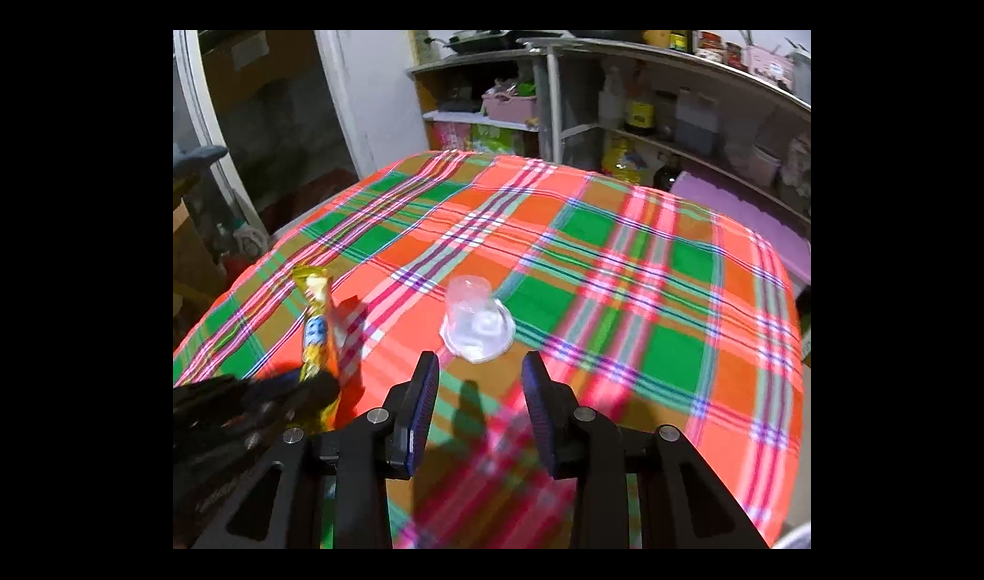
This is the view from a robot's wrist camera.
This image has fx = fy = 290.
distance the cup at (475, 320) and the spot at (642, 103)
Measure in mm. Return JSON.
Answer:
{"value_mm": 1024}
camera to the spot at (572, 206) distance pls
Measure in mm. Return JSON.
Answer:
{"value_mm": 281}
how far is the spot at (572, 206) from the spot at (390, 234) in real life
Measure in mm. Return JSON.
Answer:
{"value_mm": 193}
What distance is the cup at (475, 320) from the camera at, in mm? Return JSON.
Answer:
{"value_mm": 192}
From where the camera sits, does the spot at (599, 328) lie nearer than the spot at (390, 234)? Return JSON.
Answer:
{"value": true}
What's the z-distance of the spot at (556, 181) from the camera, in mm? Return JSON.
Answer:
{"value_mm": 313}
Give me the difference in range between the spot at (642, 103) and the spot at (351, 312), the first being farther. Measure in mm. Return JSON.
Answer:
{"value_mm": 537}
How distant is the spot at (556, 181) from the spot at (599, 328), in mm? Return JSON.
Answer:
{"value_mm": 198}
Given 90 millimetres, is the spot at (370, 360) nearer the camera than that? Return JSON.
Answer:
{"value": false}
